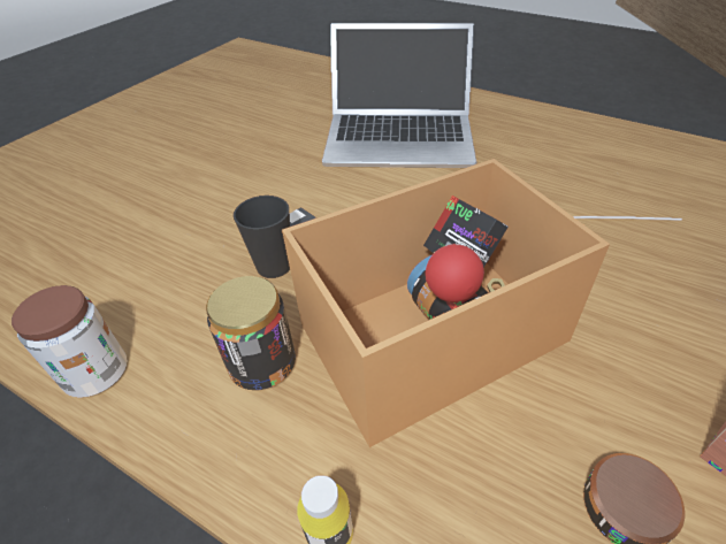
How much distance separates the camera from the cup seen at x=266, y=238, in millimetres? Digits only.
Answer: 674
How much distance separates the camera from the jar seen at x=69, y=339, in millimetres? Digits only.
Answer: 541
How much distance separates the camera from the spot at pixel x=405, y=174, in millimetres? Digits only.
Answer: 927
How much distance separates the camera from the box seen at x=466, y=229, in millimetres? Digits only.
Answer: 587
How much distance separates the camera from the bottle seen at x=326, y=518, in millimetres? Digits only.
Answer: 415
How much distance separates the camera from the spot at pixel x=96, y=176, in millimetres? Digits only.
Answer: 962
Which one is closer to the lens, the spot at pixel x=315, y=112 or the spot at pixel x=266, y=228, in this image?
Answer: spot at pixel x=266, y=228
